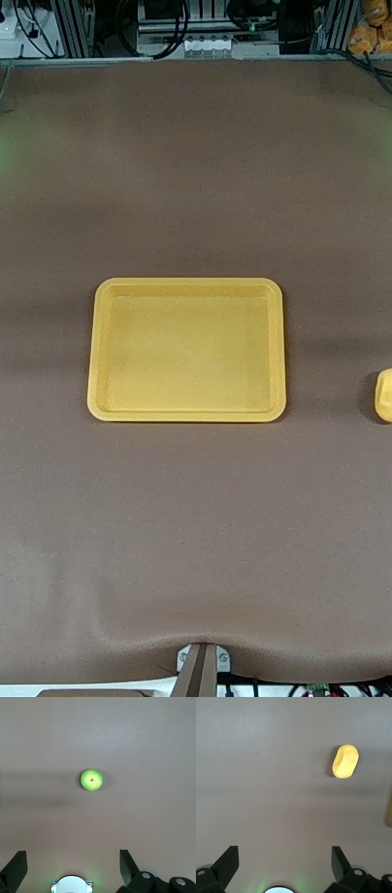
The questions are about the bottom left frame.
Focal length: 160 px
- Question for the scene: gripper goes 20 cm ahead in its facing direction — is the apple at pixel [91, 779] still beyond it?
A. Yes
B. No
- A
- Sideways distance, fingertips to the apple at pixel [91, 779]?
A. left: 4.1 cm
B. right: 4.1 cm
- B
